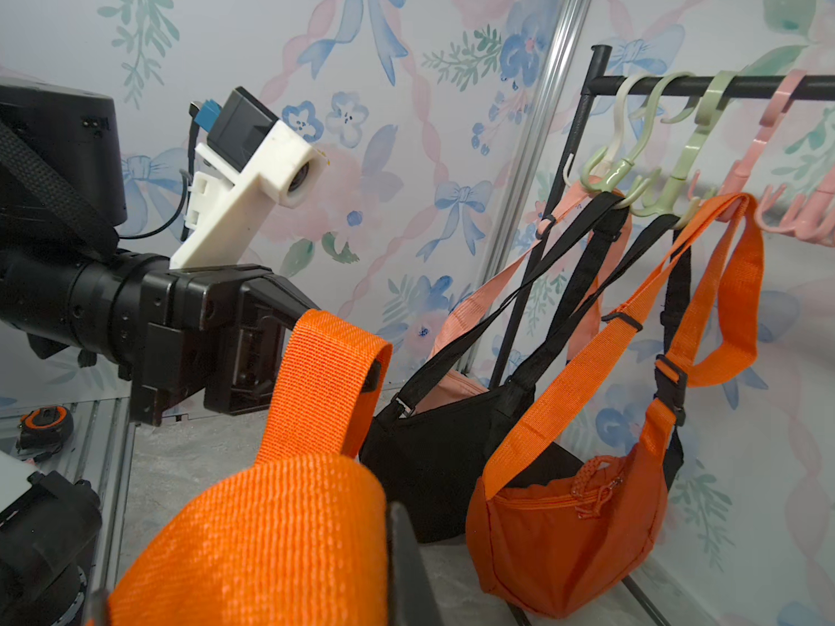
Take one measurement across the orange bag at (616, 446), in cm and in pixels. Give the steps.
Real size: about 41.2 cm
Opposite edges: (496, 594), (763, 268)
Size in the image = sqrt((763 - 496)^2 + (594 - 268)^2) = 421 px
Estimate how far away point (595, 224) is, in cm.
39.7
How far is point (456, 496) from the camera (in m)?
0.529
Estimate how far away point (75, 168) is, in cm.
17.4
